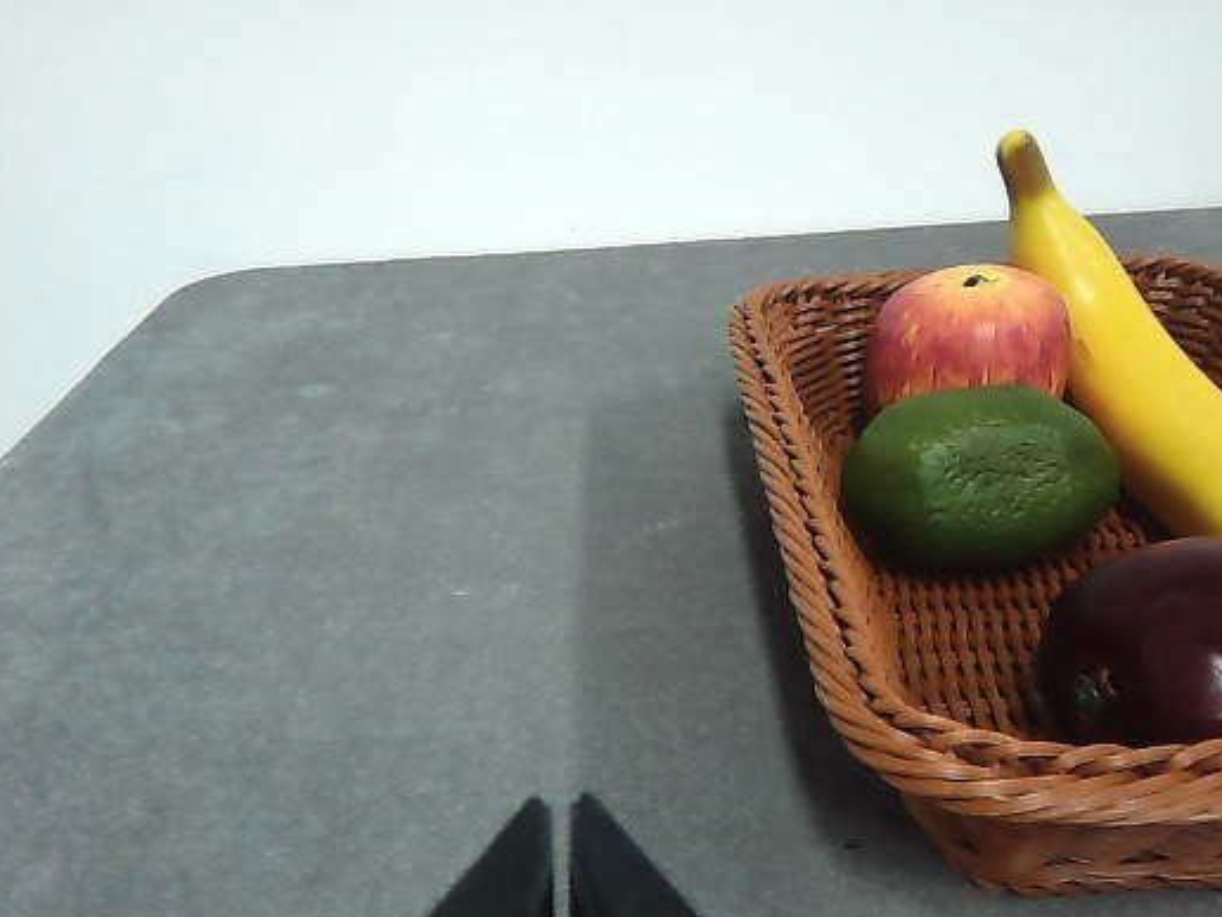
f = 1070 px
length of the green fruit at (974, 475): 8 centimetres.
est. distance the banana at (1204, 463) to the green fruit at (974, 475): 7 centimetres.
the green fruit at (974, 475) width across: 6 centimetres.
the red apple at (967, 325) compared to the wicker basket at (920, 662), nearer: The wicker basket.
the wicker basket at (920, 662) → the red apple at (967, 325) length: 12 centimetres.
